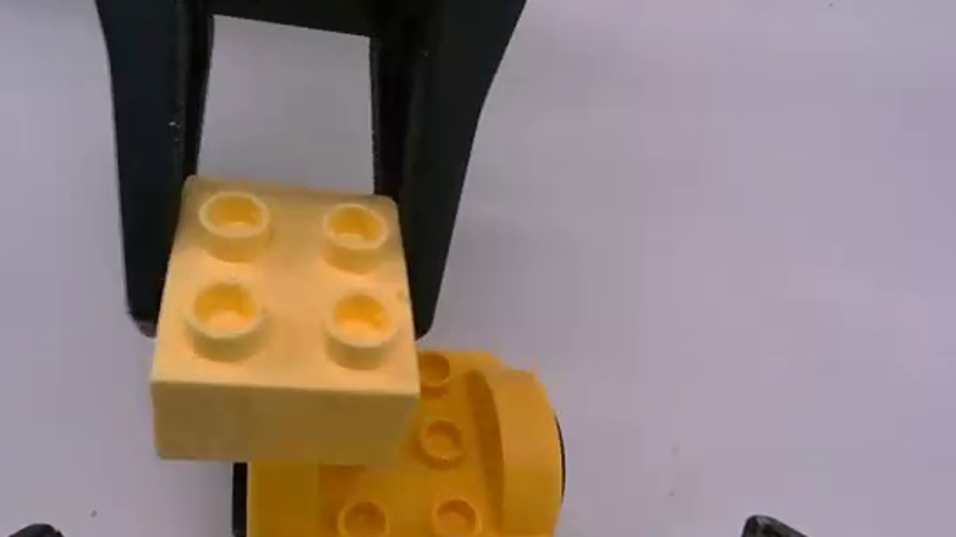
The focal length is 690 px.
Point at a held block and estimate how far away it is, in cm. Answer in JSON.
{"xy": [284, 326], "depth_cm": 8.7}
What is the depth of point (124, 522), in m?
0.135
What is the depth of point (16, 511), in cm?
13.4
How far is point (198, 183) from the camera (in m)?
0.098
